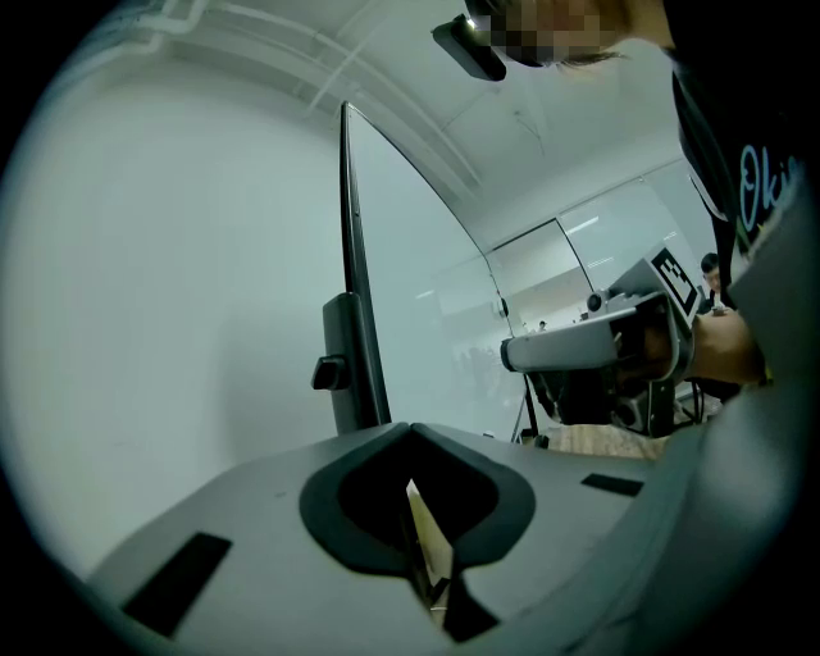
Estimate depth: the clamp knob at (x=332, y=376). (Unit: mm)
approximately 116 mm
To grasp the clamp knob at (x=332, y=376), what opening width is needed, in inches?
approximately 1 in
